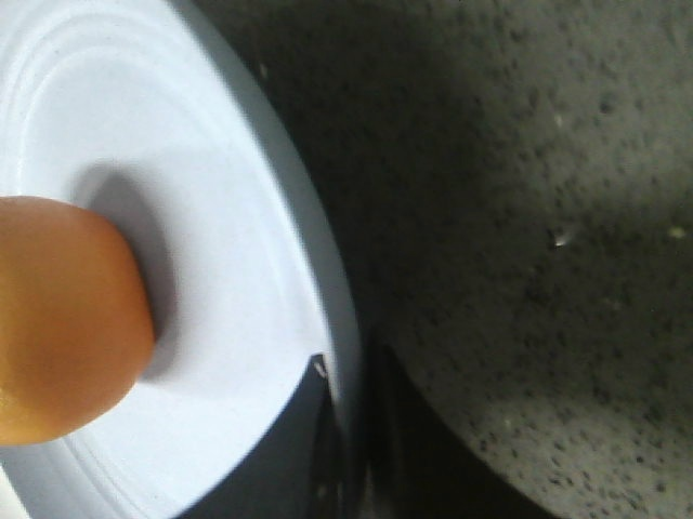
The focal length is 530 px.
Find the distance between the spot at (344, 112) and the spot at (536, 399). In mm, please. Roughly is fine. Return JSON.
Answer: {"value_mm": 97}
How far is the spot at (619, 91) to the spot at (452, 81)? In mm, please. Roughly is fine. Return JSON.
Answer: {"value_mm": 40}
How far is the spot at (489, 294) from me, looking through this camera? In mm, please. Roughly is fine. Return JSON.
Answer: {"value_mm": 143}
Tell me the distance from the viewpoint to the spot at (619, 91). In mm, please. Roughly is fine. Return JSON.
Answer: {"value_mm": 117}
